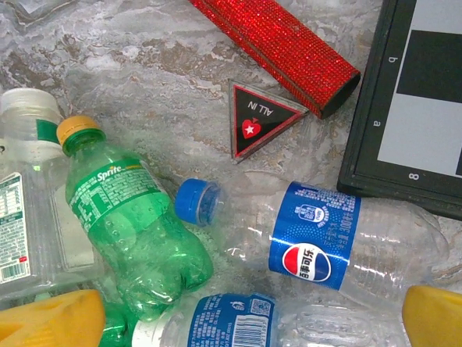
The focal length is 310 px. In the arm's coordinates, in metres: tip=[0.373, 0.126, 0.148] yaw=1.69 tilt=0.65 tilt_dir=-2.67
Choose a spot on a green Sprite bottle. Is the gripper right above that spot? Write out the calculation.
Green Sprite bottle: pixel (133, 227)
Going straight down, the gripper lands at: (290, 273)
Error right in the picture ≈ -0.096 m
Error up in the picture ≈ 0.029 m
Picture right, in the arm's axes = (cos(yaw), sin(yaw)) = (cos(1.69), sin(1.69)) = (-0.119, 0.993)
Picture up, in the arm's axes = (-sin(yaw), cos(yaw)) = (-0.993, -0.119)
Move = error right · picture right + error up · picture up = -0.096 · (-0.119, 0.993) + 0.029 · (-0.993, -0.119) = (-0.017, -0.099) m
Target = tip + move = (0.373, 0.126) + (-0.017, -0.099) = (0.356, 0.027) m
Length of the move = √((-0.017)² + (-0.099)²) = 0.100 m
Lined up (within 0.02 m)? 0.100 ≥ 0.02, so no
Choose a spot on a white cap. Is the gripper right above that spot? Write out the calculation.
White cap: pixel (147, 341)
Going straight down, the gripper lands at: (290, 273)
Error right in the picture ≈ -0.093 m
Error up in the picture ≈ -0.042 m
Picture right, in the arm's axes = (cos(yaw), sin(yaw)) = (cos(1.69), sin(1.69)) = (-0.119, 0.993)
Picture up, in the arm's axes = (-sin(yaw), cos(yaw)) = (-0.993, -0.119)
Move = error right · picture right + error up · picture up = -0.093 · (-0.119, 0.993) + (-0.042) · (-0.993, -0.119) = (0.053, -0.087) m
Target = tip + move = (0.373, 0.126) + (0.053, -0.087) = (0.426, 0.039) m
Length of the move = √(0.053² + (-0.087)²) = 0.102 m
Lined up (within 0.02 m)? 0.102 ≥ 0.02, so no
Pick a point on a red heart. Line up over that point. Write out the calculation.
Red heart: pixel (250, 129)
Going straight down, the gripper lands at: (290, 273)
Error right in the picture ≈ -0.032 m
Error up in the picture ≈ 0.102 m
Picture right, in the arm's axes = (cos(yaw), sin(yaw)) = (cos(1.69), sin(1.69)) = (-0.119, 0.993)
Picture up, in the arm's axes = (-sin(yaw), cos(yaw)) = (-0.993, -0.119)
Move = error right · picture right + error up · picture up = -0.032 · (-0.119, 0.993) + 0.102 · (-0.993, -0.119) = (-0.097, -0.044) m
Target = tip + move = (0.373, 0.126) + (-0.097, -0.044) = (0.276, 0.082) m
Length of the move = √((-0.097)² + (-0.044)²) = 0.107 m
Already lined up (within 0.02 m)? 0.107 ≥ 0.02, so no
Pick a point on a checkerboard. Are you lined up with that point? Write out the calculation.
Checkerboard: pixel (437, 94)
Going straight down, the gripper lands at: (290, 273)
Error right in the picture ≈ 0.086 m
Error up in the picture ≈ 0.097 m
Picture right, in the arm's axes = (cos(yaw), sin(yaw)) = (cos(1.69), sin(1.69)) = (-0.119, 0.993)
Picture up, in the arm's axes = (-sin(yaw), cos(yaw)) = (-0.993, -0.119)
Move = error right · picture right + error up · picture up = 0.086 · (-0.119, 0.993) + 0.097 · (-0.993, -0.119) = (-0.107, 0.074) m
Target = tip + move = (0.373, 0.126) + (-0.107, 0.074) = (0.266, 0.200) m
Length of the move = √((-0.107)² + 0.074²) = 0.130 m
Lined up (within 0.02 m)? 0.130 ≥ 0.02, so no
